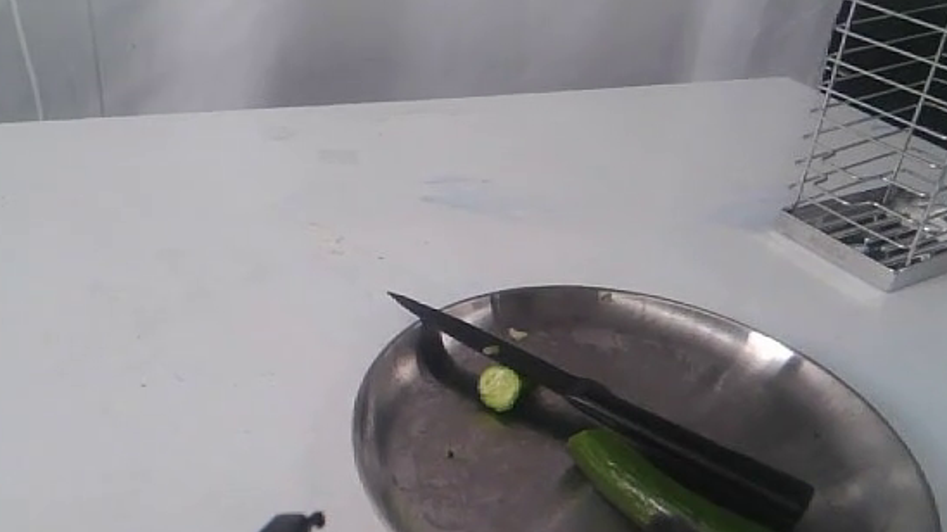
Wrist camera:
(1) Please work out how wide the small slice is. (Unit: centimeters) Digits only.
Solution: 2.2
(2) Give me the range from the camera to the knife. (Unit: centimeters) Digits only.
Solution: 37.2
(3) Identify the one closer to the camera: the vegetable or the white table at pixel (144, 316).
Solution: vegetable
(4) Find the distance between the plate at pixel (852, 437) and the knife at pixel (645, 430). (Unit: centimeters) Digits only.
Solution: 9.7
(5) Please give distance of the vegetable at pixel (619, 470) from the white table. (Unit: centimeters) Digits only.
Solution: 25.6
